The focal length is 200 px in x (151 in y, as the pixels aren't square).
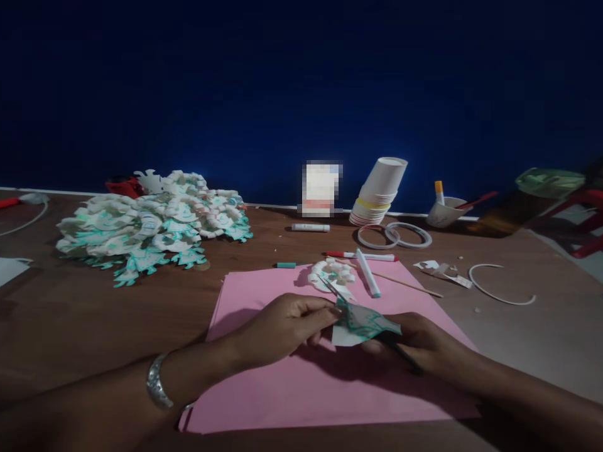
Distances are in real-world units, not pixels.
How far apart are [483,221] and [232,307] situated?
57.0cm

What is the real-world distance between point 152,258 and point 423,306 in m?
0.441

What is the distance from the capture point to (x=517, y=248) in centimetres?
43.0

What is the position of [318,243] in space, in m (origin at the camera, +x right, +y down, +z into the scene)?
(0.035, 0.049, 0.415)

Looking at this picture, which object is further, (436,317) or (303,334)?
(436,317)

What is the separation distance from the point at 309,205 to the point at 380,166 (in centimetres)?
18.8

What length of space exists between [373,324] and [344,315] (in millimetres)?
30

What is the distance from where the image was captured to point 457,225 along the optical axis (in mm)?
486

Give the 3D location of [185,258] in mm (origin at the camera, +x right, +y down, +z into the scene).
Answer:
(-206, 77, 351)

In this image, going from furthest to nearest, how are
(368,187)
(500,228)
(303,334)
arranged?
(500,228) > (368,187) > (303,334)

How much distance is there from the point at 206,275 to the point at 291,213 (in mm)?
262

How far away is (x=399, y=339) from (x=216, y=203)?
0.432 meters

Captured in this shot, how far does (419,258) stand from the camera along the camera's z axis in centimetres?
39.0

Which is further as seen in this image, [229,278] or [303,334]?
[229,278]

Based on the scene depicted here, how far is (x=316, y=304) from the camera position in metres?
0.217

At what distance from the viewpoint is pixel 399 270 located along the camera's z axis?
14.18 inches

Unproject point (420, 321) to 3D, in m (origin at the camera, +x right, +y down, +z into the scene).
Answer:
(0.124, 0.132, 0.210)

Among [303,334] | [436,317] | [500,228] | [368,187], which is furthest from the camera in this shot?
[500,228]

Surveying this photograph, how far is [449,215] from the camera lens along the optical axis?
0.448 metres

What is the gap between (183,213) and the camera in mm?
365

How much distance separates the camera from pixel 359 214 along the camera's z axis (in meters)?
0.449

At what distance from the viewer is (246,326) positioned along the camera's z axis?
0.633ft

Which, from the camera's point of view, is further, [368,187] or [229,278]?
[368,187]
